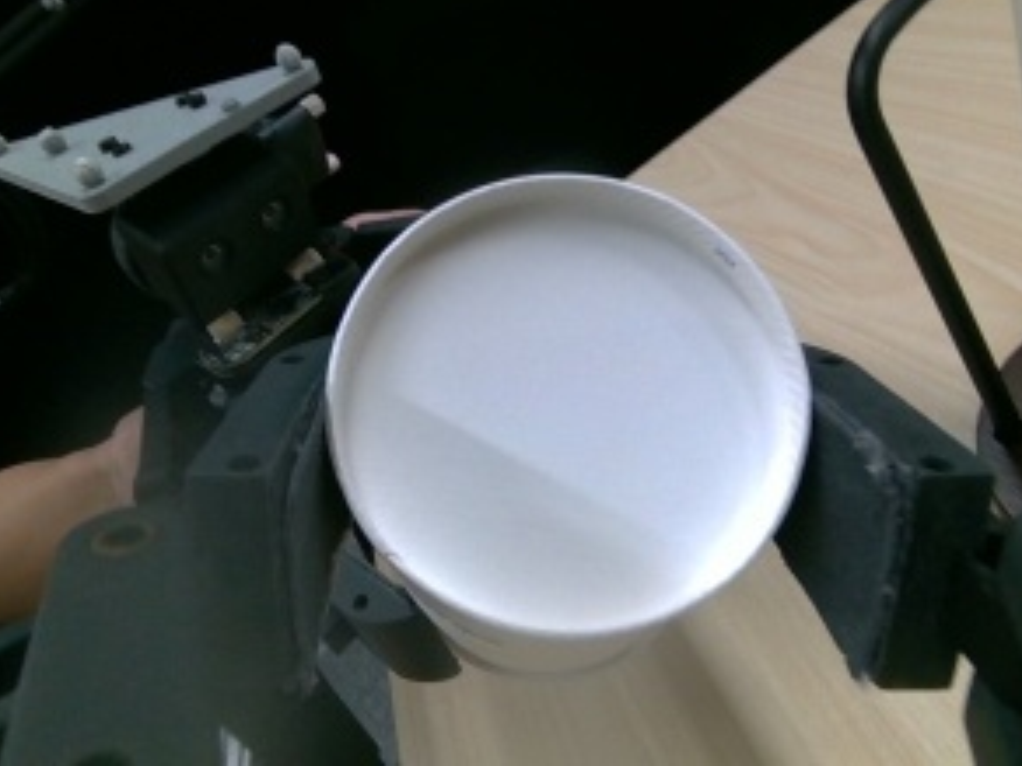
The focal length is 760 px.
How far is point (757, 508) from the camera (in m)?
0.081
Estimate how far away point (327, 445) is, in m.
0.085
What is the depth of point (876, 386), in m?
0.088
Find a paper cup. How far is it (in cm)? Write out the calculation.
Location: (572, 389)
Opposite edges: (428, 213), (698, 597)
Apparent size = sqrt((698 - 428)^2 + (597 - 213)^2) = 469 px
Actual size: about 5.1 cm
Depth = focal length * actual size / apparent size = 760 * 5.1 / 469 = 8.3 cm
